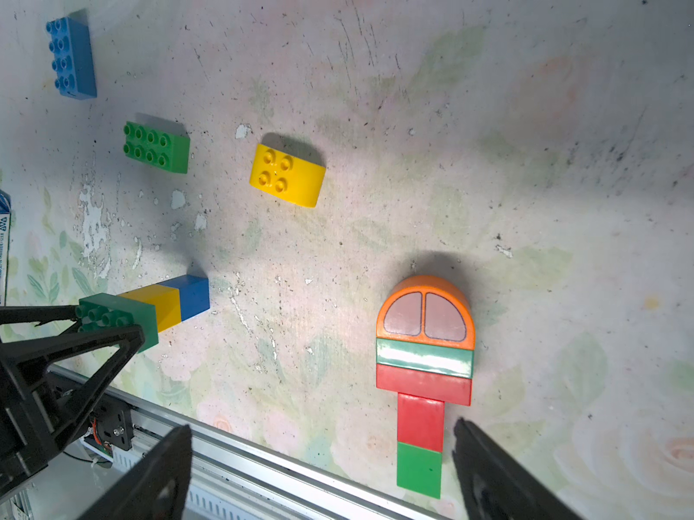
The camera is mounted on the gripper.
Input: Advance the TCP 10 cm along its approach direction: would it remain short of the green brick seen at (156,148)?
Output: Yep.
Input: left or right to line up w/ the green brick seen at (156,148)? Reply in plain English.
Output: Confirmed: left.
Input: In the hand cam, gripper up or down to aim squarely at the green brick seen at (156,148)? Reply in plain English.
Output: Up, as the camera sees it.
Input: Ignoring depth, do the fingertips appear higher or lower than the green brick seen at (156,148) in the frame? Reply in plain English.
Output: The fingertips are lower in the frame.
